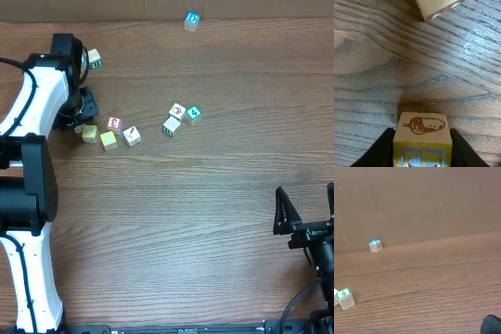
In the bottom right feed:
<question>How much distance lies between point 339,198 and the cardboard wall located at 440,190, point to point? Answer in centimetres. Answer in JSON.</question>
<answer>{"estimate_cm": 31.3}</answer>
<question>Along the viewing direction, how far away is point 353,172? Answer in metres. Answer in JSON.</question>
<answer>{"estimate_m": 0.546}</answer>
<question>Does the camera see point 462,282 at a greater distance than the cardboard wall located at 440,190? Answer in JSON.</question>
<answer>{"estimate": false}</answer>
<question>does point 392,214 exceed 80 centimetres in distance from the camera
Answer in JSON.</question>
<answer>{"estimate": false}</answer>
